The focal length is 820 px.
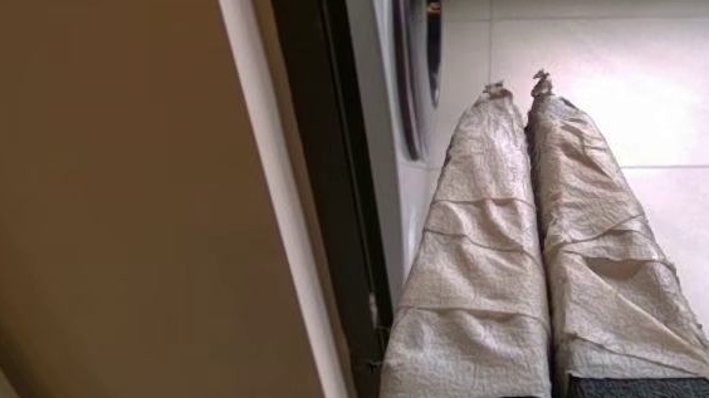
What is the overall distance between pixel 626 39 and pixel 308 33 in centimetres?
169.5

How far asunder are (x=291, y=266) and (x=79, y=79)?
23.2 centimetres

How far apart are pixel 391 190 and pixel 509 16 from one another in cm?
128.7

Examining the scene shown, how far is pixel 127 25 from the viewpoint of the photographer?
55.2 cm

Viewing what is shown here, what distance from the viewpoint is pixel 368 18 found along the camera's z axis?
1.016 m

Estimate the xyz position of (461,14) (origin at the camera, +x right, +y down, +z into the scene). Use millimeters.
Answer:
(309, -528, 2313)

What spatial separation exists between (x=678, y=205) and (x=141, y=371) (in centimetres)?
123.3

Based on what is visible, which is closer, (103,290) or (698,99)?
(103,290)

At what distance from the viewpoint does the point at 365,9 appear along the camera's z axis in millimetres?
1006

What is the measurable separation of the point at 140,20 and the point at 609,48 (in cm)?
178.9

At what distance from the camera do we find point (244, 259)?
0.707 m

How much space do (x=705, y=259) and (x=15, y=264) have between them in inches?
50.78

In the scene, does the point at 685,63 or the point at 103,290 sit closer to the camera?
the point at 103,290

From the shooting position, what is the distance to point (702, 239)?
1.609m

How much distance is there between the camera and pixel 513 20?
226.0 centimetres

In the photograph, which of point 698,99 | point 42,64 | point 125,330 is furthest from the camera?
point 698,99

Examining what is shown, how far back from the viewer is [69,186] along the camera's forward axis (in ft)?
2.182

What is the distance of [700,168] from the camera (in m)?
1.752

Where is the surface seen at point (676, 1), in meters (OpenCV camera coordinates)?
(0.906, -0.555, 2.202)

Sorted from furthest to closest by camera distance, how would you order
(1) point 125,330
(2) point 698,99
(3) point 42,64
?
(2) point 698,99 > (1) point 125,330 > (3) point 42,64

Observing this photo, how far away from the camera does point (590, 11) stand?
2.235m

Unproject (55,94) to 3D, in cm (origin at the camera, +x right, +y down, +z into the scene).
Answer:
(-20.8, -7.4, 60.1)
